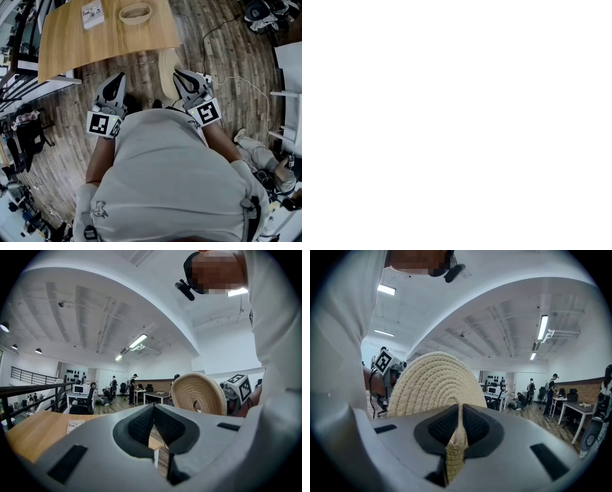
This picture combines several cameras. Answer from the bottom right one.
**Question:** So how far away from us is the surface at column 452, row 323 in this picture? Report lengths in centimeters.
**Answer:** approx. 116.2 cm

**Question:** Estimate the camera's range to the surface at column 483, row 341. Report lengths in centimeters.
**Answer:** approx. 386.0 cm

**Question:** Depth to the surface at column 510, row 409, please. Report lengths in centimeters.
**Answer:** approx. 264.9 cm

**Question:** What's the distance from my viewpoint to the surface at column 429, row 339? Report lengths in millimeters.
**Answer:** approx. 1867 mm

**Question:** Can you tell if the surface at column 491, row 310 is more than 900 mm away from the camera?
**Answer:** yes

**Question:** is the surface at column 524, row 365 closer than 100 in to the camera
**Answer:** no

